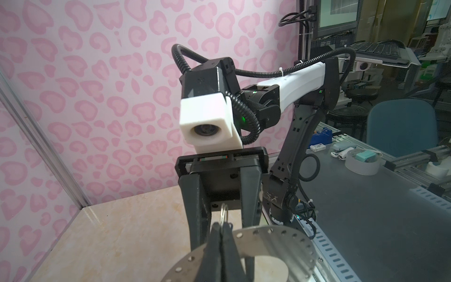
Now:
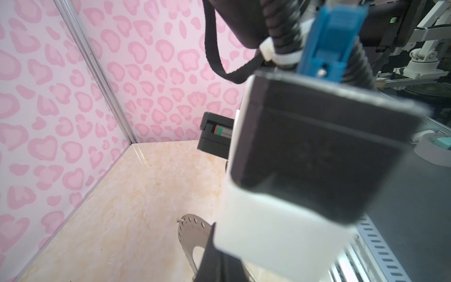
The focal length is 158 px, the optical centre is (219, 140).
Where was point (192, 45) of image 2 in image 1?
[146, 99]
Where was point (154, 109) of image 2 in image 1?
[109, 164]
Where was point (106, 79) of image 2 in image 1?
[47, 141]
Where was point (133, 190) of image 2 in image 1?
[84, 272]
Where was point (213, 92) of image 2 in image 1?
[173, 138]
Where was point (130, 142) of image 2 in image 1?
[80, 207]
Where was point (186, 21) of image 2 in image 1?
[138, 79]
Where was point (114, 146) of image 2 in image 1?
[58, 217]
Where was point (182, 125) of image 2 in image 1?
[143, 175]
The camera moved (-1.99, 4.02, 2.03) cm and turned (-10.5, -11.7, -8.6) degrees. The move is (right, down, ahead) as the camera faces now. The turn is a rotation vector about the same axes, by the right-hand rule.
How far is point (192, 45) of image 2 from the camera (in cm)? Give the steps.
Same point in image 1: (146, 99)
Lens distortion: small, but non-square pixels can throw off triangulation
Estimated depth ~ 58.7 cm
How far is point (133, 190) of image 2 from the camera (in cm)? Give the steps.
Same point in image 1: (84, 272)
Lens distortion: small, but non-square pixels can throw off triangulation
Estimated depth ~ 54.5 cm
